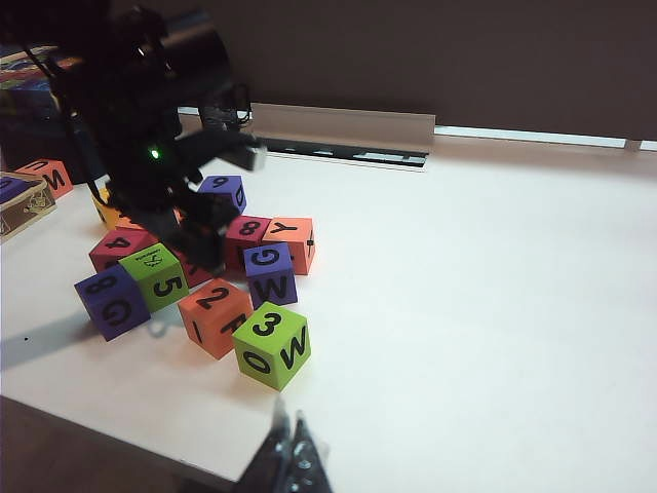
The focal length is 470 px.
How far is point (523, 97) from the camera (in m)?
0.789
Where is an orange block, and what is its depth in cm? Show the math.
Location: (213, 312)
Endpoints: (194, 340), (235, 286)
Size in pixels = sqrt((235 - 194)^2 + (340 - 286)^2) = 68 px
Physical size ≈ 6.8 cm
Distance = focal length * physical size / size in pixels = 470 * 6.8 / 68 = 47.0 cm
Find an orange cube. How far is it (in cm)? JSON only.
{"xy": [295, 231], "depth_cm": 55.5}
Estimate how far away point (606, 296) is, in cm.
50.6
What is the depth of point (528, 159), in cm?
77.7
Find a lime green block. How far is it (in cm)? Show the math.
Location: (272, 341)
Endpoints: (247, 374), (297, 313)
Size in pixels = sqrt((297 - 247)^2 + (374 - 313)^2) = 79 px
Physical size ≈ 7.5 cm
Distance = focal length * physical size / size in pixels = 470 * 7.5 / 79 = 44.6 cm
